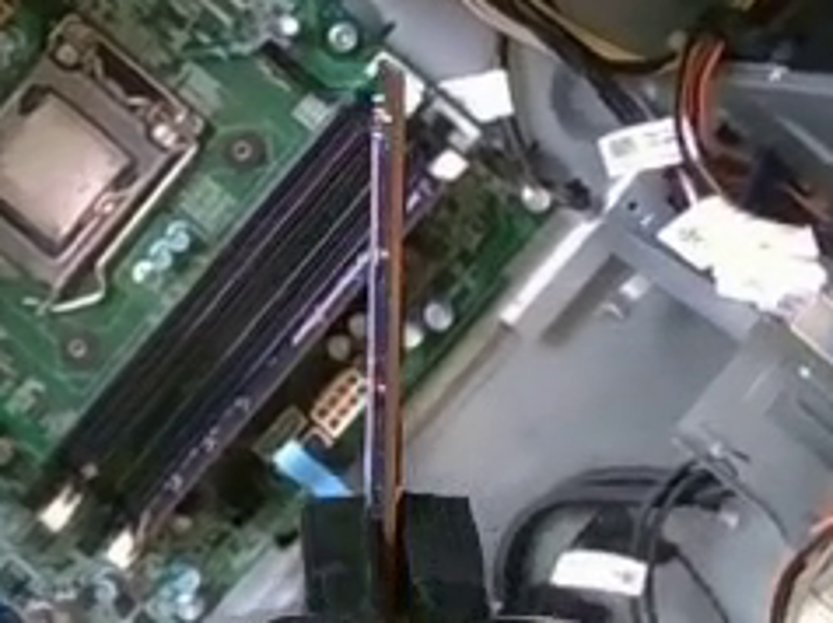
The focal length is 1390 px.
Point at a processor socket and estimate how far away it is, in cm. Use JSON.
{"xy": [82, 148], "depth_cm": 39.2}
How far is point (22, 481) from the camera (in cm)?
40.3
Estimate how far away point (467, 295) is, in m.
0.399
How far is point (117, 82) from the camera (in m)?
0.392
